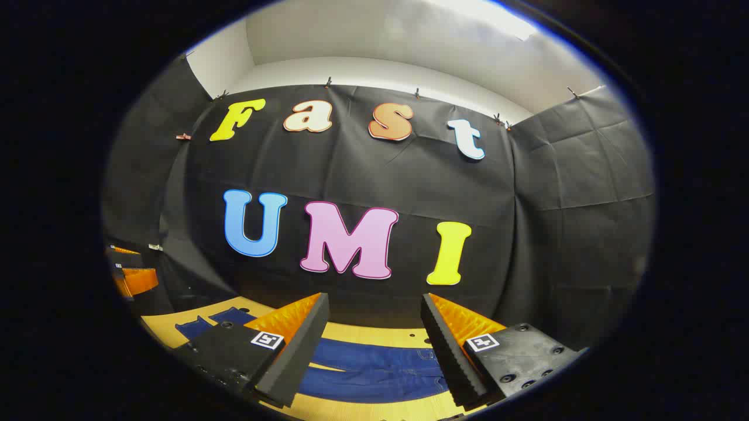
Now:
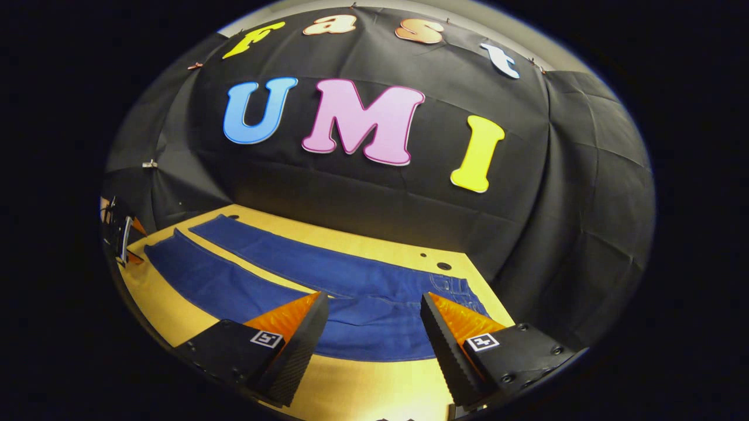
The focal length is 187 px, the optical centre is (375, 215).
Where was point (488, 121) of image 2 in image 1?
[455, 223]
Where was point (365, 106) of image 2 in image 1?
[349, 231]
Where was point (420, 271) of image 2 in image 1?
[409, 348]
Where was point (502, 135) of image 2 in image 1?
[469, 232]
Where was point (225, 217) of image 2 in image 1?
[237, 310]
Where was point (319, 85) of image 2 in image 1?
[307, 208]
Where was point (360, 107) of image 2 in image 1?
[345, 233]
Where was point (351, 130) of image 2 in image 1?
[340, 254]
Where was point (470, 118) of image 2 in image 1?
[439, 226]
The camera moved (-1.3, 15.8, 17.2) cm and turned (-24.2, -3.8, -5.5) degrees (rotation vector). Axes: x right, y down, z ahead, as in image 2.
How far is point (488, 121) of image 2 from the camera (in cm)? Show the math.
In image 1: (455, 223)
Lens distortion: too large to triangulate
Depth by eye ≈ 51.7 cm
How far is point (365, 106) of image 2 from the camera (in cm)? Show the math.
In image 1: (349, 231)
Lens distortion: too large to triangulate
Depth by eye ≈ 51.2 cm
